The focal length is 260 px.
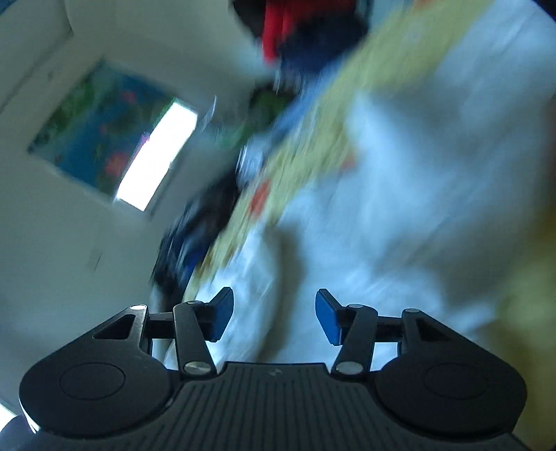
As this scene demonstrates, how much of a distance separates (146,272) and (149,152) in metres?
1.117

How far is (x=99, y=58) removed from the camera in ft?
6.227

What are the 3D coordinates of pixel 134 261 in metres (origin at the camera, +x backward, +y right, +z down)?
(-1.985, -1.191, 0.242)

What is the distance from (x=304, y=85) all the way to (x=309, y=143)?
102.4cm

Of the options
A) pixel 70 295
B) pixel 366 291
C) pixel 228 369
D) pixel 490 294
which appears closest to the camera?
pixel 228 369

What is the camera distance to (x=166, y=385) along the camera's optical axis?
0.048 metres

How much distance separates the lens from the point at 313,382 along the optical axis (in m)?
0.051

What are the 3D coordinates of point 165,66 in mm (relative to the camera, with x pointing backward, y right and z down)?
(-2254, -1196, -1856)

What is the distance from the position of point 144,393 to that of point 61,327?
8.146 feet

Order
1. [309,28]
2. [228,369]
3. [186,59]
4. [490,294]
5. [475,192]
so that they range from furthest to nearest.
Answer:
1. [186,59]
2. [309,28]
3. [475,192]
4. [490,294]
5. [228,369]

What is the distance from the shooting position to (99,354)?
0.053 meters

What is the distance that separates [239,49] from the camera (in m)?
1.983

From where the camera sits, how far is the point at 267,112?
217.0 centimetres

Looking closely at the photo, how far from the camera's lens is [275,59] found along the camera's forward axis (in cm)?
133.5

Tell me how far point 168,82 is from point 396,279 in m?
2.932

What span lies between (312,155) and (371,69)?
0.594 ft

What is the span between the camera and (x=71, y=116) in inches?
69.64

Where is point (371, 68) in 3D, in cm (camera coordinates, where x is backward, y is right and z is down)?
(-33.8, 16.1, -27.0)

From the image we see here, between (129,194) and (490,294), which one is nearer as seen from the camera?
(490,294)

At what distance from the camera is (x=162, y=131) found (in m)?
2.229

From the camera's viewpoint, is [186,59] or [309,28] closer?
[309,28]

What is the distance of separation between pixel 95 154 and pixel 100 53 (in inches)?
53.58

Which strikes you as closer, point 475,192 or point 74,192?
point 475,192
